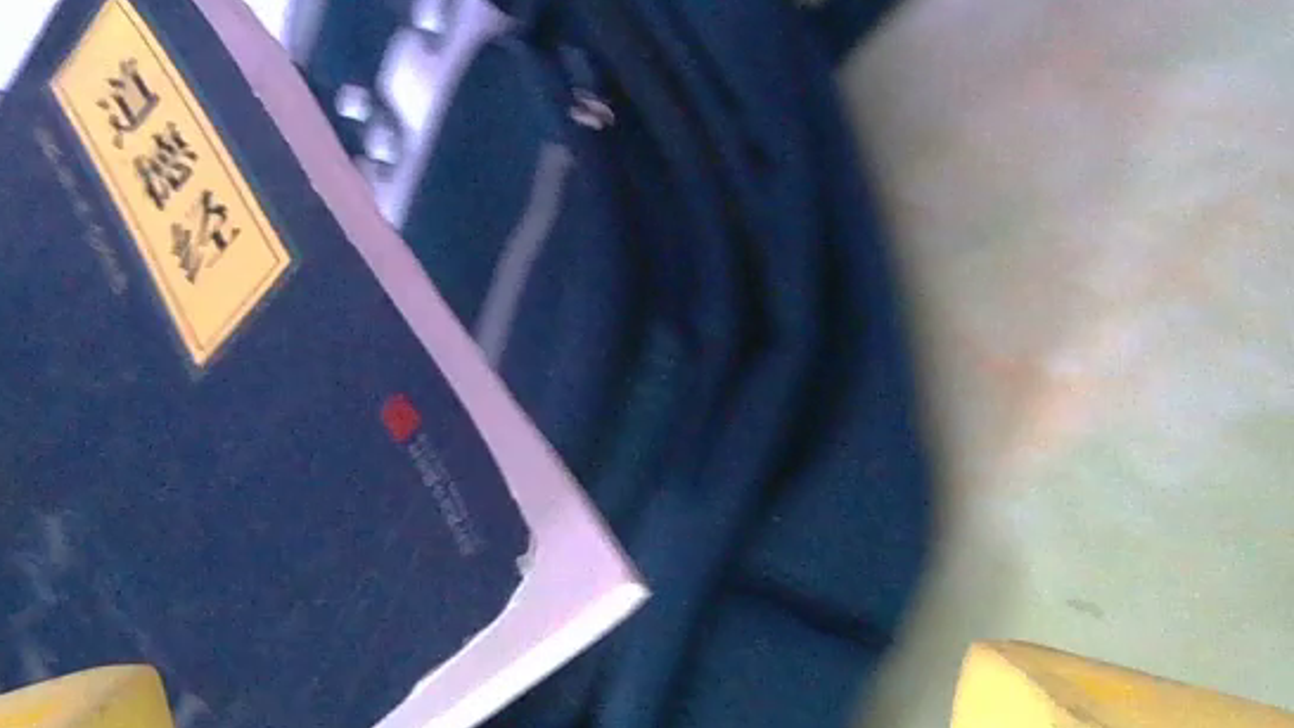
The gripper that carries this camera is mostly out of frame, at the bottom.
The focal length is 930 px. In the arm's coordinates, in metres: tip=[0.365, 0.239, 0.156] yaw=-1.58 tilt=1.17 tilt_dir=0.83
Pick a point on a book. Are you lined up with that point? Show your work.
Book: pixel (238, 465)
Spot straight below the gripper: (1262, 619)
Gap right in the image ≈ -0.092 m
Gap up in the image ≈ 0.031 m
Image right, in the arm's axes = (cos(yaw), sin(yaw)) = (cos(-1.58), sin(-1.58)) = (-0.009, -1.000)
Image up, in the arm's axes = (-sin(yaw), cos(yaw)) = (1.000, -0.009)
Move = gap right × image right + gap up × image up = -0.092 × (-0.009, -1.000) + 0.031 × (1.000, -0.009) = (0.032, 0.092) m
Target = tip + move = (0.365, 0.239) + (0.032, 0.092) = (0.397, 0.331) m
Distance to move = √(0.032² + 0.092²) = 0.097 m
Lined up (within 0.02 m)? 0.097 ≥ 0.02, so no
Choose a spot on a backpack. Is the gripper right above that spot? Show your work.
Backpack: pixel (560, 55)
Spot straight below the gripper: (1262, 619)
Gap right in the image ≈ -0.130 m
Gap up in the image ≈ 0.161 m
Image right, in the arm's axes = (cos(yaw), sin(yaw)) = (cos(-1.58), sin(-1.58)) = (-0.009, -1.000)
Image up, in the arm's axes = (-sin(yaw), cos(yaw)) = (1.000, -0.009)
Move = gap right × image right + gap up × image up = -0.130 × (-0.009, -1.000) + 0.161 × (1.000, -0.009) = (0.162, 0.129) m
Target = tip + move = (0.365, 0.239) + (0.162, 0.129) = (0.527, 0.368) m
Distance to move = √(0.162² + 0.129²) = 0.207 m
Lined up (within 0.02 m)? 0.207 ≥ 0.02, so no
